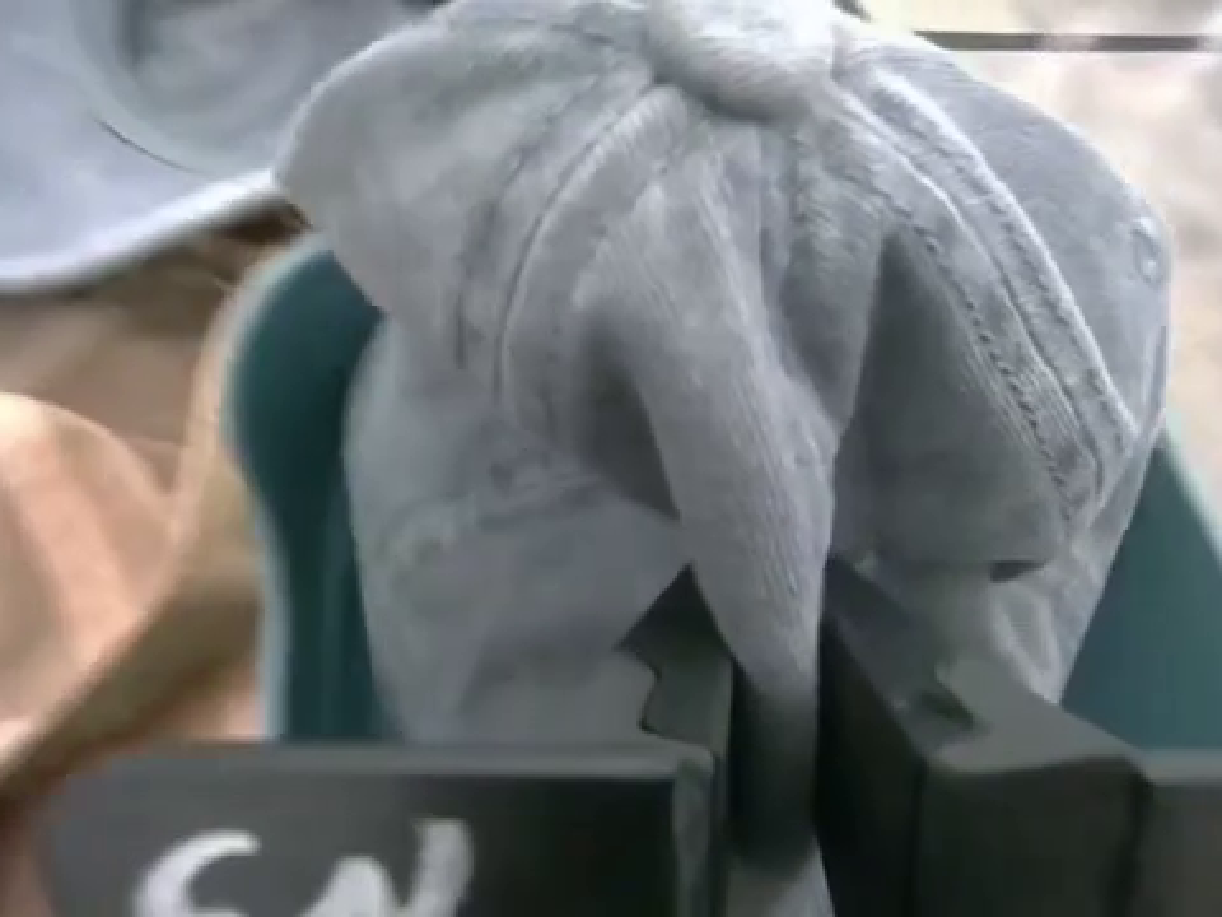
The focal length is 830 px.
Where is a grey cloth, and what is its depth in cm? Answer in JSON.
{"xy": [765, 281], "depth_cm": 8.7}
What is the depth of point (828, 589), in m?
0.09
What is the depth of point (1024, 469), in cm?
9.7
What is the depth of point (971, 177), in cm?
9.2
